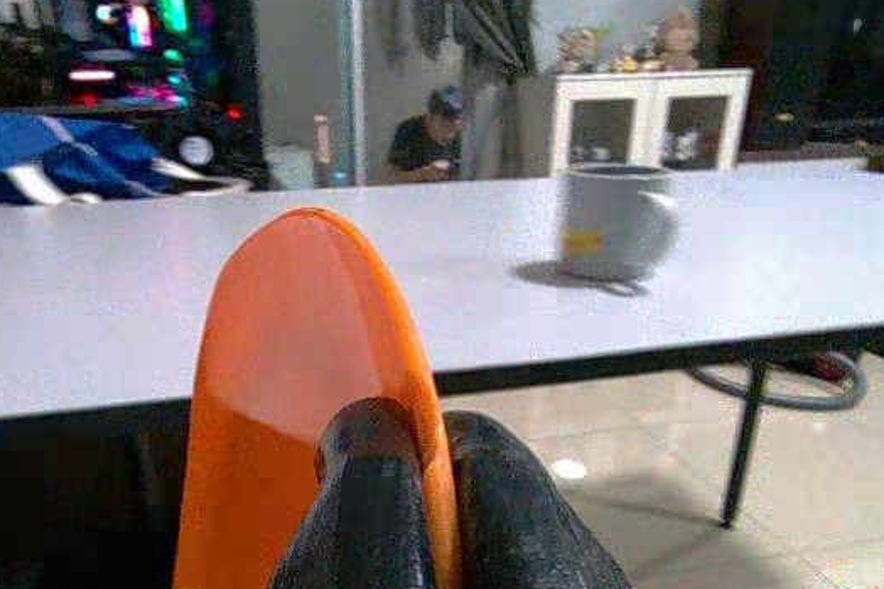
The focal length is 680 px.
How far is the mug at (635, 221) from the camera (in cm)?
49.1
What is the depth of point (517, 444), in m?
0.082
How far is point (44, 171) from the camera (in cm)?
103.1
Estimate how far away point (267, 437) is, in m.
0.165
